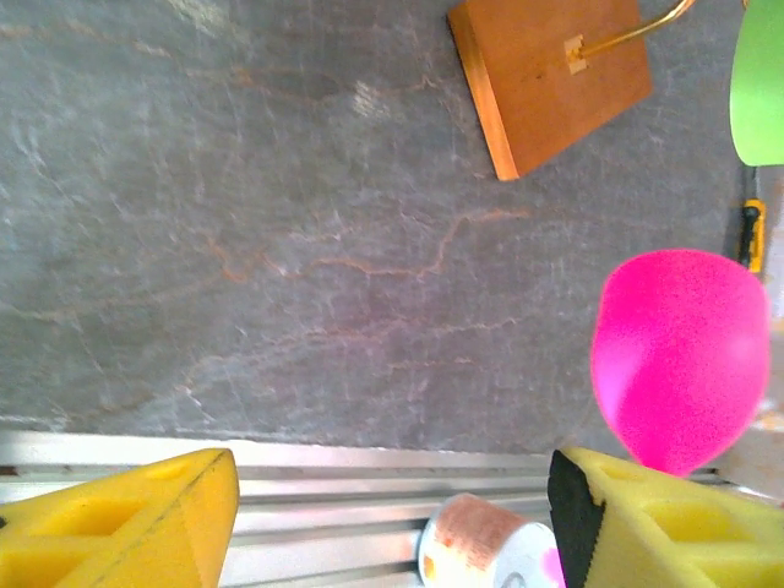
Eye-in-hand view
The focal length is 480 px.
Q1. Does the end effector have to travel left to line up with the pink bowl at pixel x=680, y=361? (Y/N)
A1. N

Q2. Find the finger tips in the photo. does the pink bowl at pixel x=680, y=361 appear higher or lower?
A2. higher

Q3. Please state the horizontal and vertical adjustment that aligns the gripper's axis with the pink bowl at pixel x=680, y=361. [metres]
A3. right: 0.132 m, then down: 0.051 m

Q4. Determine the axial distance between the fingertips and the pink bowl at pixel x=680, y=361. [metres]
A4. ~0.117 m

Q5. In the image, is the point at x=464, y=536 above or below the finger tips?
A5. below

